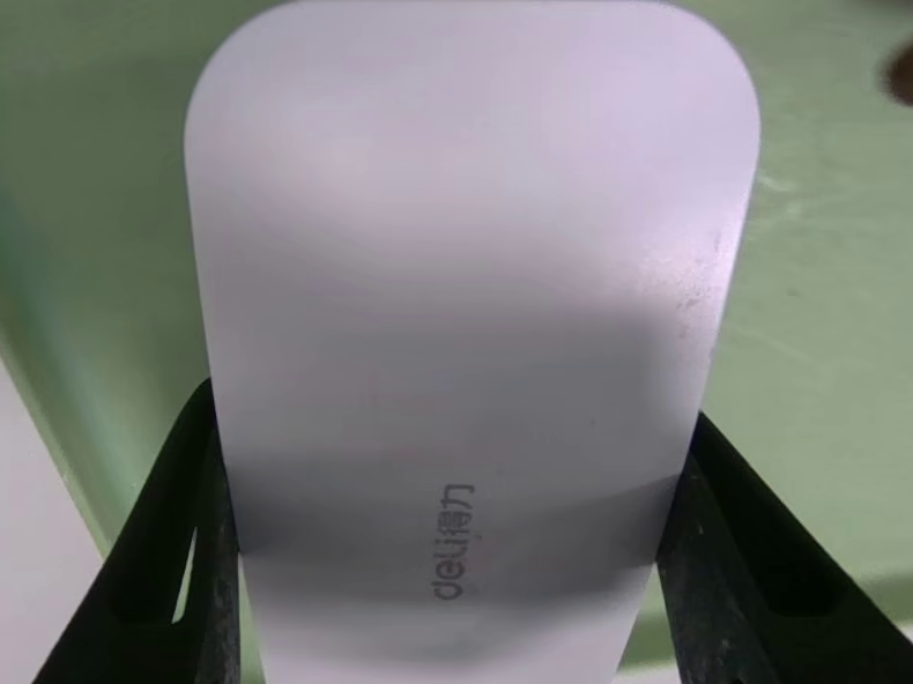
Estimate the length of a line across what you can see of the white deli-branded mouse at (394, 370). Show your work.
Real size ≈ 6.8 cm
Edge pixels: (210, 370), (709, 370)
Size in pixels = 709 - 210 = 499 px
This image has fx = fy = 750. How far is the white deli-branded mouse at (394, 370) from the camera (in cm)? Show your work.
Depth = focal length × real size / size in pixels = 750 × 6.8 / 499 = 10.2 cm
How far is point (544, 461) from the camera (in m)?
0.11
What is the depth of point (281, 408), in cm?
10.6
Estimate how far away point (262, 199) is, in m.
0.09
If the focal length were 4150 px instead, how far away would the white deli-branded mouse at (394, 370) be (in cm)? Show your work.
Depth = focal length × real size / size in pixels = 4150 × 6.8 / 499 = 56.6 cm
